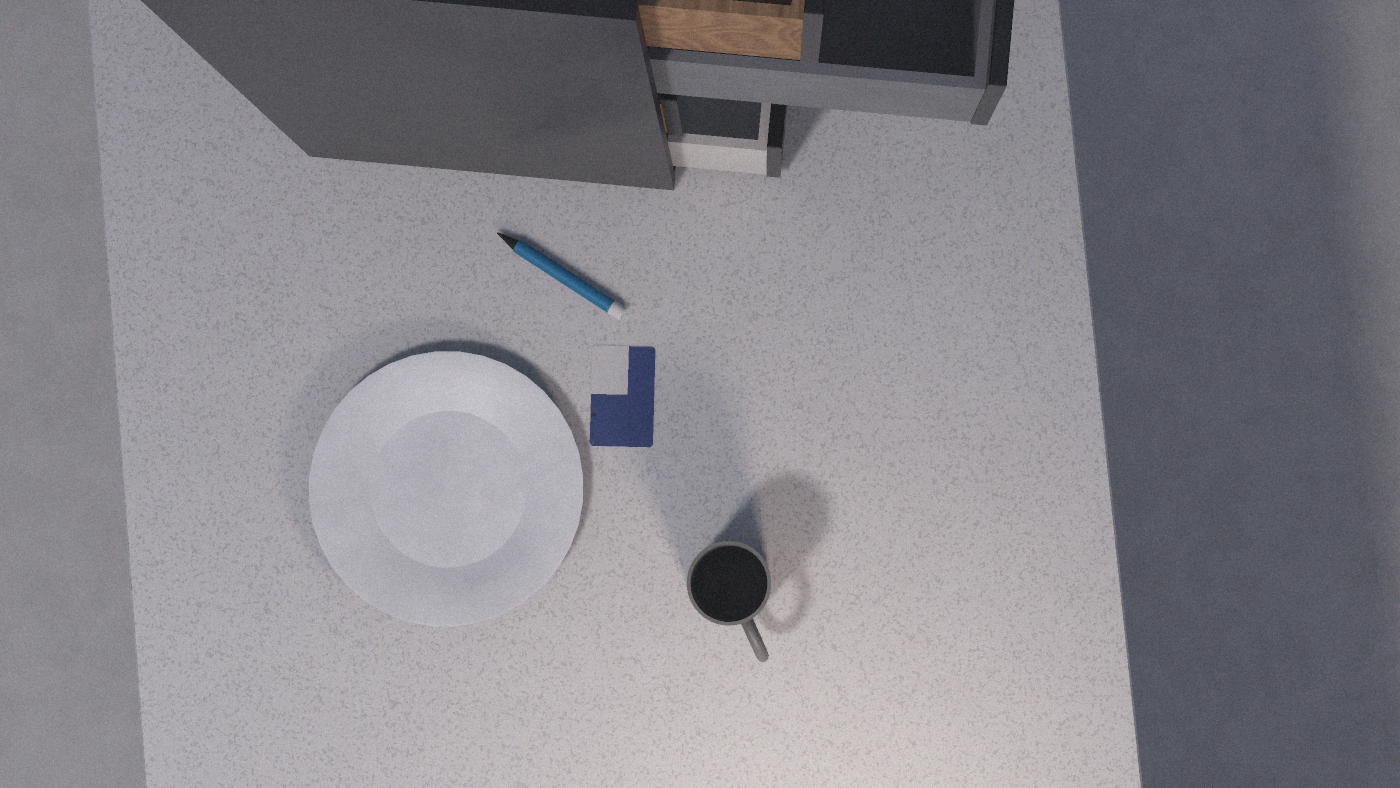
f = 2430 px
The depth at the card at [622, 396] is 2.07 m.
The estimated depth of the marker at [565, 276] from the camera is 2.07 m.
The range from the camera to the plate at [446, 488] is 2.06 m.
